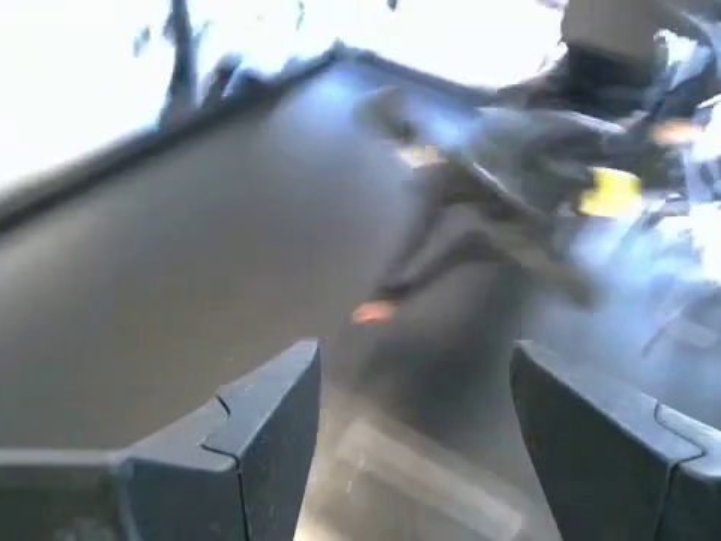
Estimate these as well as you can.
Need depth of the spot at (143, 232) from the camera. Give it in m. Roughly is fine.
0.40 m.

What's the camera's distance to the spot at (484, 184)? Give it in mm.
284 mm.

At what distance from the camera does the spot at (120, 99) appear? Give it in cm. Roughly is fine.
50 cm.

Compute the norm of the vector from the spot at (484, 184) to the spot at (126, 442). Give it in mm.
255 mm.

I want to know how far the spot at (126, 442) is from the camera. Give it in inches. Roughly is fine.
11 in.

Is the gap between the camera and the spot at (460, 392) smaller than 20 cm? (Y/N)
N.

